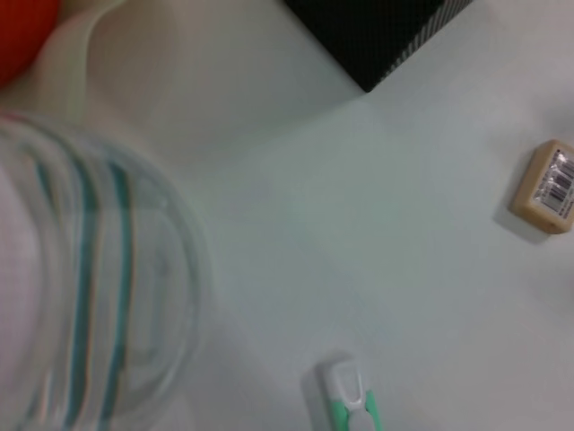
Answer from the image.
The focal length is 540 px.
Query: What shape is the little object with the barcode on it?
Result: A rectangular block with rounded edges
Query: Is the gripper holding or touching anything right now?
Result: No gripper fingers can be clearly made out, so I can't tell whether it is holding or touching anything.
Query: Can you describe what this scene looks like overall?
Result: A pale, smooth surface is seen from above with a few objects spread around its edges. A blurry clear object with teal stripes fills much of the left side, with something red above it and a black item at the top. A small tan block with a barcode label sits on the right, and a white and green item pokes in at the bottom.
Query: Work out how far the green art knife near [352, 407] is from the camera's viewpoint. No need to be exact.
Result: 0.21 m.
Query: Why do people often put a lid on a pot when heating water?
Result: A lid traps heat and steam, so the water comes to a boil faster.
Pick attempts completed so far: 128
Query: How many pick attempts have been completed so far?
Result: 128 pick attempts have been completed so far.
